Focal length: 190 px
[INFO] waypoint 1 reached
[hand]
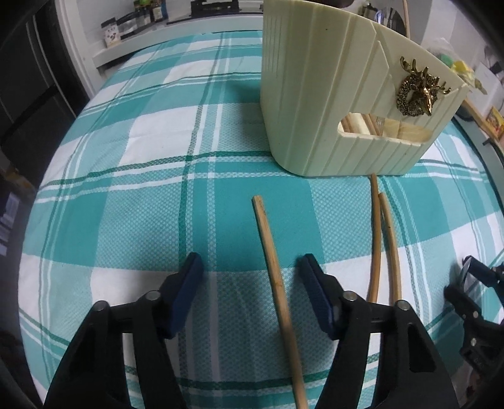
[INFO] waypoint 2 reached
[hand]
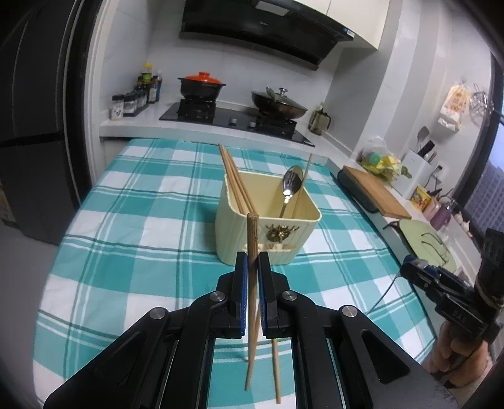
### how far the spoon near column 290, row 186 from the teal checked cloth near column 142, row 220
12.3 in

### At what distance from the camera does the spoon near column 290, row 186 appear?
14.9 in

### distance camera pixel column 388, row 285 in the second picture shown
15.3 in

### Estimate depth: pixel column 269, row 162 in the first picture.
6.2 in

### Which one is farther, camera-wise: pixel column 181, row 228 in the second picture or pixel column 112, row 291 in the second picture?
pixel column 181, row 228 in the second picture

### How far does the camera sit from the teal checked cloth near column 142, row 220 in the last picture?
14.2 in

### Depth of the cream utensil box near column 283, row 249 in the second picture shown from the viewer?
13.6 in

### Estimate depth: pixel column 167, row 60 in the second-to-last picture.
11.5 in

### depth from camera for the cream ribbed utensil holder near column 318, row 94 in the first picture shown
3.4 in

